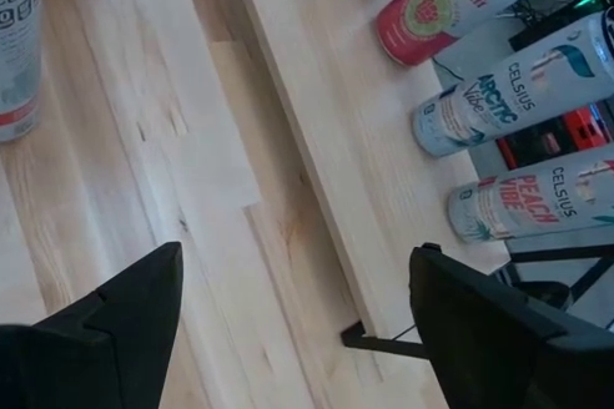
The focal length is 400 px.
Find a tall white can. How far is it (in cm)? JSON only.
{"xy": [589, 190], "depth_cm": 27.4}
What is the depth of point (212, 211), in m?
0.317
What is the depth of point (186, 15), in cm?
35.2
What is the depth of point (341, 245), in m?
0.315
